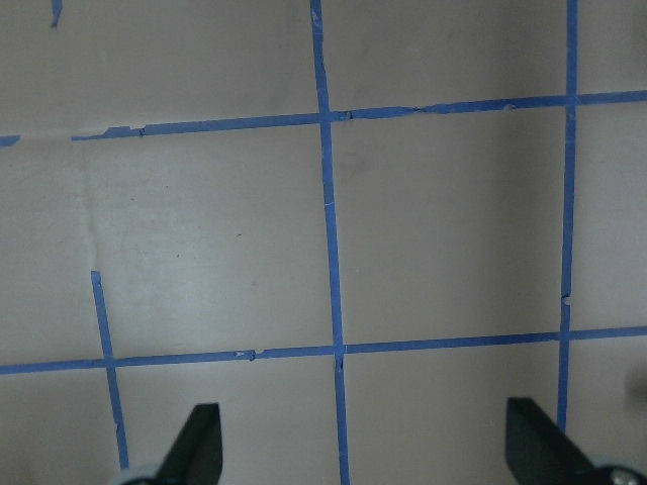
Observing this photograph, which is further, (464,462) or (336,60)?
(464,462)

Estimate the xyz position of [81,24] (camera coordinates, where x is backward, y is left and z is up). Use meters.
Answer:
(-0.441, 0.235, 0.204)

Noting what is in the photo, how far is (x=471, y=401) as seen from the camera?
19.98 inches

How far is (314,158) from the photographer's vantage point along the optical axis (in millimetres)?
462

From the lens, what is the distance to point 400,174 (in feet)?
1.52

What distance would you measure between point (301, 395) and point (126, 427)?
7.81 inches

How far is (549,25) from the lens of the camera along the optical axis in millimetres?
437

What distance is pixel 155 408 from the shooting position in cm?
51.2

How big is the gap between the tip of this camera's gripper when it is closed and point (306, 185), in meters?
0.33

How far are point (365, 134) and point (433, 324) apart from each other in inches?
8.23

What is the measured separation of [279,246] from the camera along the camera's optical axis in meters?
0.48

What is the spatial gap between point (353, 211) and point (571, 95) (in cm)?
23.7

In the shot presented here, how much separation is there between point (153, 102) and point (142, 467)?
1.308ft

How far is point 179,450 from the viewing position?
0.387 feet

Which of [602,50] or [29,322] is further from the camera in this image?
[29,322]

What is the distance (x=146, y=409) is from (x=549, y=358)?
44.0 cm

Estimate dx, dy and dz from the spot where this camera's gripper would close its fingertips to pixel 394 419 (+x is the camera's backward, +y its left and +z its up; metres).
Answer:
(-0.353, -0.061, -0.138)

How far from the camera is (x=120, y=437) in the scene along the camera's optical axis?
1.701 feet

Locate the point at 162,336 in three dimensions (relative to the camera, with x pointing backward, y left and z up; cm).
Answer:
(-49.6, 17.8, -10.4)

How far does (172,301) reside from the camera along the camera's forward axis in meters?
0.49

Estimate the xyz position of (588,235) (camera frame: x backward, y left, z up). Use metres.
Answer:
(-0.473, -0.263, 0.003)

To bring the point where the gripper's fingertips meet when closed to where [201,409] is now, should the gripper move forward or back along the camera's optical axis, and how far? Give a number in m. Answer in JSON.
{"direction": "back", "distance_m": 0.020}

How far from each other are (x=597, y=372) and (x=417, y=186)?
11.11 inches

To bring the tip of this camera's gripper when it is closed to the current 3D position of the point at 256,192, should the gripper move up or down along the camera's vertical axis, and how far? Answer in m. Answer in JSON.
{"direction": "up", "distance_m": 0.107}

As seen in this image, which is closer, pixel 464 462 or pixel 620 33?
pixel 620 33
